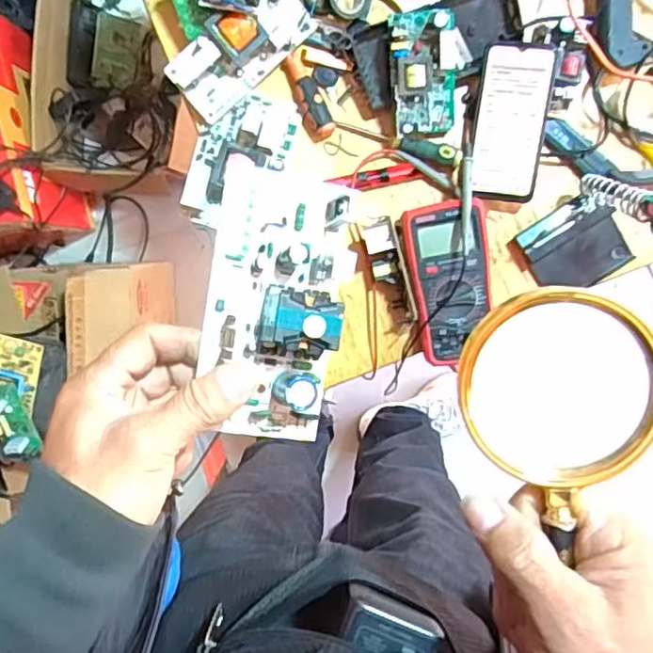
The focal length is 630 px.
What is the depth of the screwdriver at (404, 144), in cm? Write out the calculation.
Edges: (335, 127), (461, 156)
Real size across the view ~ 14.8 cm
Apparent size = sqrt((461 - 335)**2 + (156 - 127)**2) = 129 px
Depth = focal length * real size / apparent size = 630 * 14.8 / 129 = 72.3 cm
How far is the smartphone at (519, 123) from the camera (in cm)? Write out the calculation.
Edges: (524, 44), (495, 200)
Real size across the view ~ 17.5 cm
Apparent size = sqrt((524 - 495)**2 + (200 - 44)**2) = 159 px
Depth = focal length * real size / apparent size = 630 * 17.5 / 159 = 69.3 cm
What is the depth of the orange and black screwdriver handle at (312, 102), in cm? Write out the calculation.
Edges: (289, 56), (326, 139)
Real size across the view ~ 10.4 cm
Apparent size = sqrt((326 - 289)**2 + (139 - 56)**2) = 91 px
Depth = focal length * real size / apparent size = 630 * 10.4 / 91 = 72.0 cm
